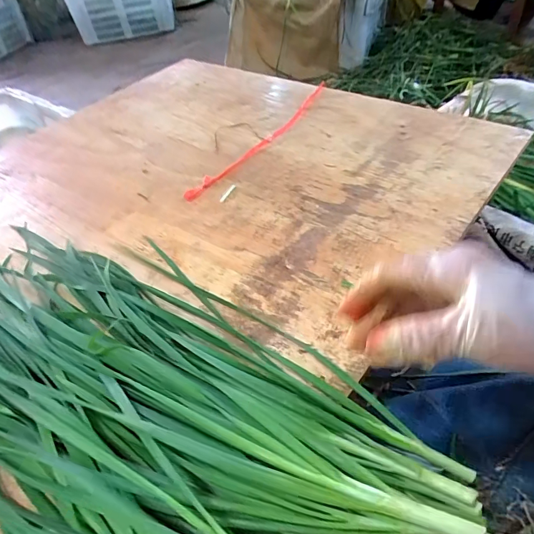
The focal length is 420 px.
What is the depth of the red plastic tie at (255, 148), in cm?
54.5
